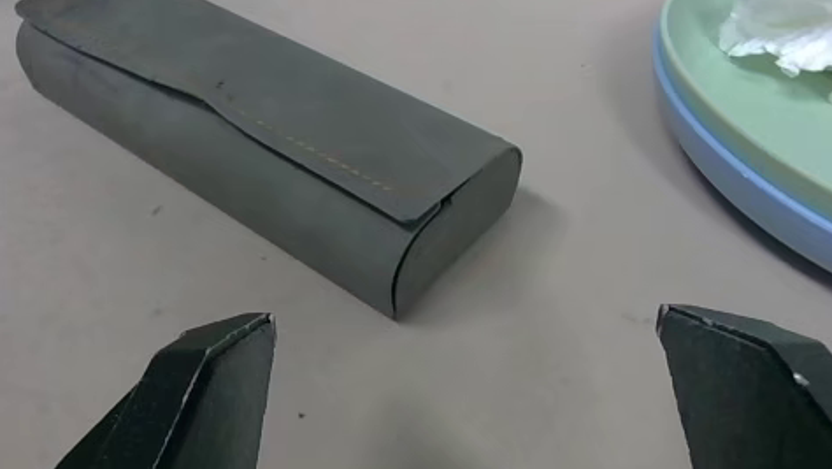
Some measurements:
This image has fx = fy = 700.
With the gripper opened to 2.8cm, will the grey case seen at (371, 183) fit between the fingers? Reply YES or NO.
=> NO
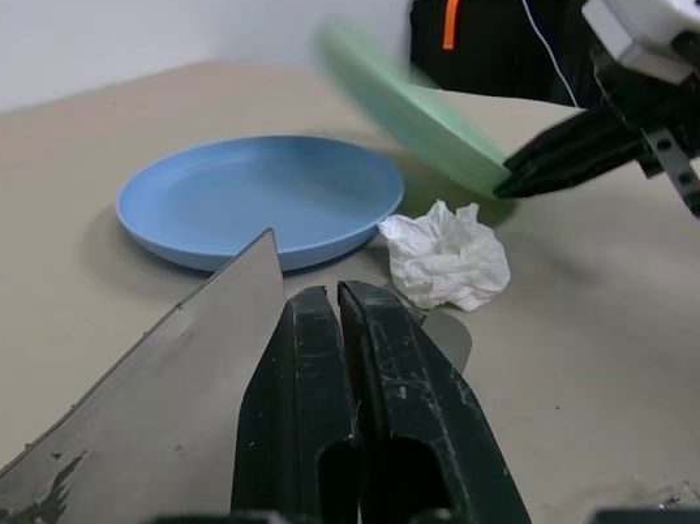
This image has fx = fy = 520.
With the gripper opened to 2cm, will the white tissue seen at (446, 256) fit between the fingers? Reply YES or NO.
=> NO
